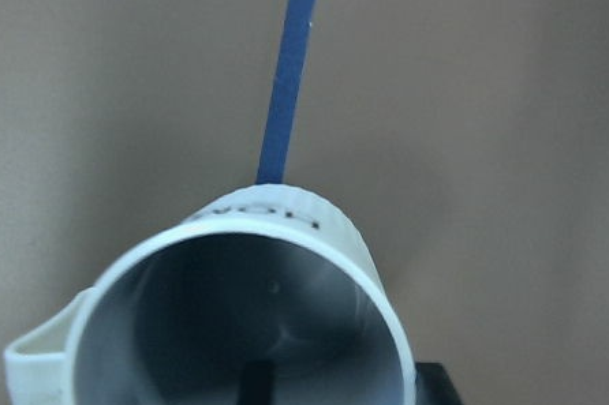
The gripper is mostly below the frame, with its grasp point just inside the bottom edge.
[INFO] the mug seen at <133, 353> left/right of gripper: Left
[INFO] the mug seen at <133, 353> forward offset from the jaw tips along the gripper's axis: 1 inch
